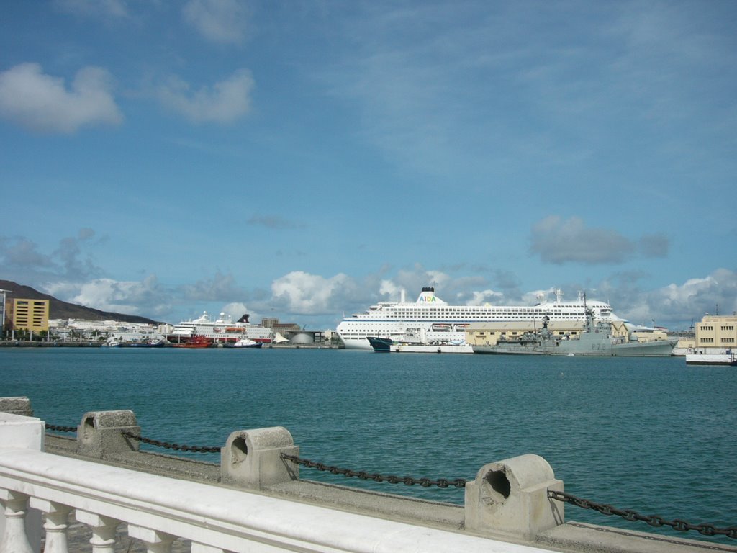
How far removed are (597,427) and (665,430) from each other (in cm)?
230

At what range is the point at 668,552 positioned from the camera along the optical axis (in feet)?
14.2

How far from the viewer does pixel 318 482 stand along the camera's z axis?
655cm

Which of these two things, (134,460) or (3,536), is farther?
(134,460)

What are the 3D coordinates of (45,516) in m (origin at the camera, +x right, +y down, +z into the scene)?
(-1.69, 1.25, 3.55)

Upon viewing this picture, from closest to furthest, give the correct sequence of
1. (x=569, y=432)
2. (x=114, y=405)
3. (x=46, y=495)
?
(x=46, y=495) < (x=569, y=432) < (x=114, y=405)

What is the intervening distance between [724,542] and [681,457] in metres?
7.65

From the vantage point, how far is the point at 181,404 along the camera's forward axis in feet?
108

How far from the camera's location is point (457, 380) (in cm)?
5225

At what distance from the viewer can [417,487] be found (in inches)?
574

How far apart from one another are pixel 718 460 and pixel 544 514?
1619cm

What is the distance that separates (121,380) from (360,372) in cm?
2188

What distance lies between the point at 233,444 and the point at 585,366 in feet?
247

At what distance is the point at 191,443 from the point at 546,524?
17.6 metres

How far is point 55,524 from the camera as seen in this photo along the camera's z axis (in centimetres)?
348

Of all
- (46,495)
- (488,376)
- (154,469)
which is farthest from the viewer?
(488,376)

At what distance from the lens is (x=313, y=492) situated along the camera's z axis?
5906mm

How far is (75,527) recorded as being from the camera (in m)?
5.77

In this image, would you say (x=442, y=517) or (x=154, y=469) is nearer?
(x=442, y=517)

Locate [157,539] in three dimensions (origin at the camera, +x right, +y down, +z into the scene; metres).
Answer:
(-0.95, 1.18, 3.05)

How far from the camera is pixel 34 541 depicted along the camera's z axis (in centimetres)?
374

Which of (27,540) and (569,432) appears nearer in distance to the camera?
(27,540)

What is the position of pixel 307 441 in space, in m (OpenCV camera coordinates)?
(-1.91, 5.16, 21.33)
